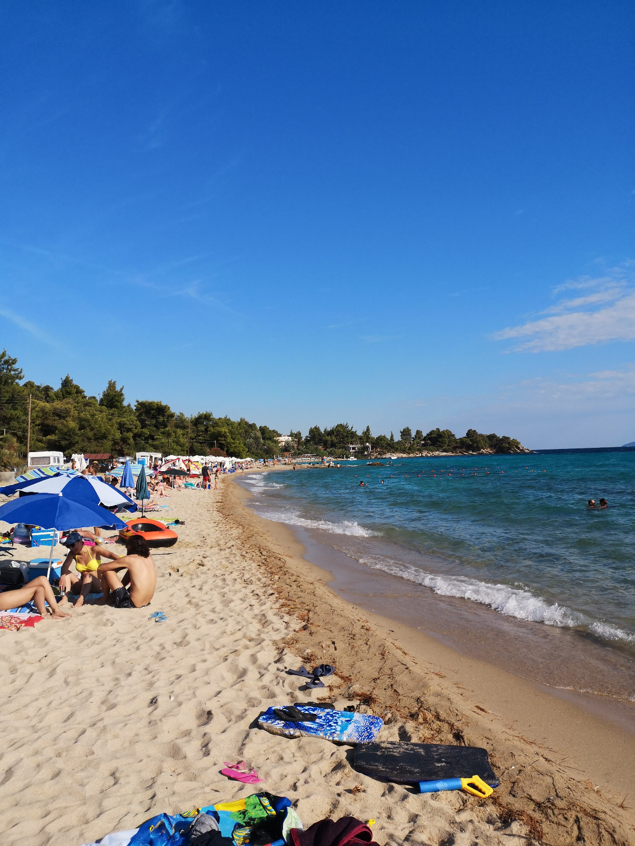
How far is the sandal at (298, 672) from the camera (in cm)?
513.8
